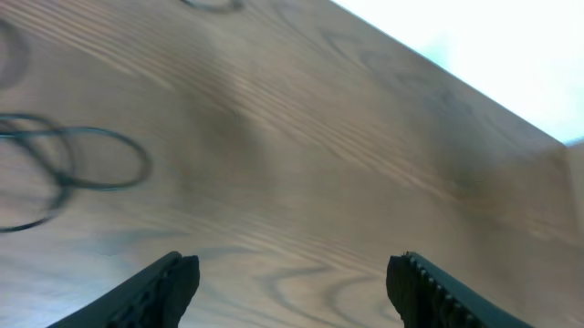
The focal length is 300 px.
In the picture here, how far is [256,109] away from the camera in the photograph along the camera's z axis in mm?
465

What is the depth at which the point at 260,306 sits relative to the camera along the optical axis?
0.384m

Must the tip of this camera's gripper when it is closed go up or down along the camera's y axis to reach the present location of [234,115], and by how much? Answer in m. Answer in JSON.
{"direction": "up", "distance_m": 0.108}

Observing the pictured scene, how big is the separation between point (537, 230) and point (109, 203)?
90.9 centimetres

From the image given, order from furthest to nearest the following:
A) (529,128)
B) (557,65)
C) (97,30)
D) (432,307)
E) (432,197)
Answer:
(529,128) → (557,65) → (432,197) → (97,30) → (432,307)

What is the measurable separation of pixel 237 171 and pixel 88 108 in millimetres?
198

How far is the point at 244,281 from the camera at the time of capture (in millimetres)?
384

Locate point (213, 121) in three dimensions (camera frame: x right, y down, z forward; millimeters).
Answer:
(-117, -62, 427)

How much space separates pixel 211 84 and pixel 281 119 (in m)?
0.120

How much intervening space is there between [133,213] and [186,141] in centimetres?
11.3

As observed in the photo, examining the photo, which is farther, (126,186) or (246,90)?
(246,90)

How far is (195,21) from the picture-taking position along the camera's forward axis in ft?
1.515

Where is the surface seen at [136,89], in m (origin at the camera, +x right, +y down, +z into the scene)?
(-0.209, -0.099, 0.391)

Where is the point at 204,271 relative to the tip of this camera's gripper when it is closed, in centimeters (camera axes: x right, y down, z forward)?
(-11.0, 10.0, 27.1)

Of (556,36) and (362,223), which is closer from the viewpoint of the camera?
(362,223)

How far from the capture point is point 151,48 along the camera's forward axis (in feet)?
1.366

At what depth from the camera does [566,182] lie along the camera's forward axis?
2.825 ft

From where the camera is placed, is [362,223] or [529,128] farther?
[529,128]

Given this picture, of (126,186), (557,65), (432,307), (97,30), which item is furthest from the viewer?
(557,65)

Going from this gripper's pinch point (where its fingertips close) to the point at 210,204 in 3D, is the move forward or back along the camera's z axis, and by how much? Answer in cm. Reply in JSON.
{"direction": "forward", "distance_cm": 29.7}

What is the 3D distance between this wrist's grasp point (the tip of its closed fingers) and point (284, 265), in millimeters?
337

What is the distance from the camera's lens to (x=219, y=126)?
0.430 meters

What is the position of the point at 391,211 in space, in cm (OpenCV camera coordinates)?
(17.5, 8.5, 53.0)

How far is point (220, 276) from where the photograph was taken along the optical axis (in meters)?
0.373

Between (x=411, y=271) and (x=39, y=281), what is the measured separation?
0.369 m

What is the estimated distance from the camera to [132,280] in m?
0.072

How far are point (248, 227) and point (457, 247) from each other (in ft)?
1.403
